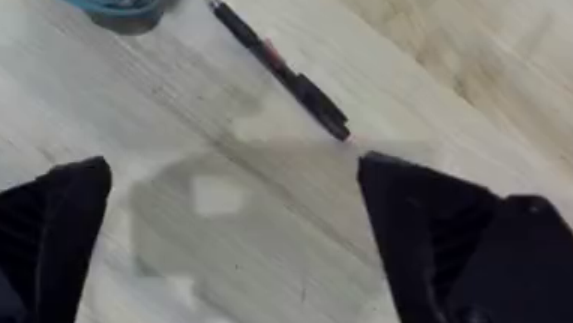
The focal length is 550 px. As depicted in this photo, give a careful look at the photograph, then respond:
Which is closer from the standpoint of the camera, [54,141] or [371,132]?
[54,141]

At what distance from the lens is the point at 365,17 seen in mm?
391

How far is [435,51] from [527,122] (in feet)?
0.274

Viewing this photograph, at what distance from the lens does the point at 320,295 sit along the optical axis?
397mm

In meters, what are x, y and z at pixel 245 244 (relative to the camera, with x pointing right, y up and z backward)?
(-0.030, -0.058, -0.388)

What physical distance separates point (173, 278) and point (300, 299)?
0.091 meters

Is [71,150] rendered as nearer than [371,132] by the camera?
Yes

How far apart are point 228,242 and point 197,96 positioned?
10.4 centimetres

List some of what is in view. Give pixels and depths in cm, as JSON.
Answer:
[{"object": "dark pen", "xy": [276, 66], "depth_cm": 38.2}]

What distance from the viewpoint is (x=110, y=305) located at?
14.82 inches

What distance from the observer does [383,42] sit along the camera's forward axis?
0.394 metres

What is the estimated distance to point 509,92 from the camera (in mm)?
409

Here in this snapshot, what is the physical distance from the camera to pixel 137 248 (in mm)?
377

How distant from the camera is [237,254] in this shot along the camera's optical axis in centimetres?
38.7

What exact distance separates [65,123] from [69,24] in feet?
0.226

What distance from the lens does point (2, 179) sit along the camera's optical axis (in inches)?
14.21

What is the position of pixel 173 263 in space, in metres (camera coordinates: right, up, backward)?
(-0.079, -0.071, -0.381)
